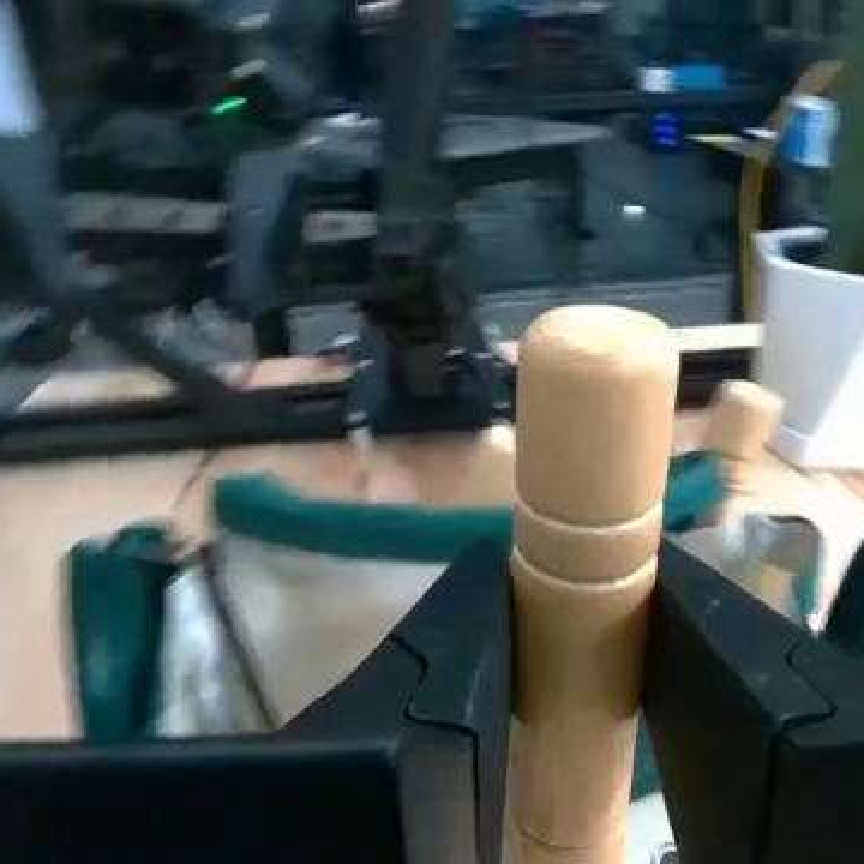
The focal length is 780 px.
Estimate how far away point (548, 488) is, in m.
0.085
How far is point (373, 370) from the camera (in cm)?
63.9
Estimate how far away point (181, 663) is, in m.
0.161
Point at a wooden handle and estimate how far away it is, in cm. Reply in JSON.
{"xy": [596, 351], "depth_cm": 7.8}
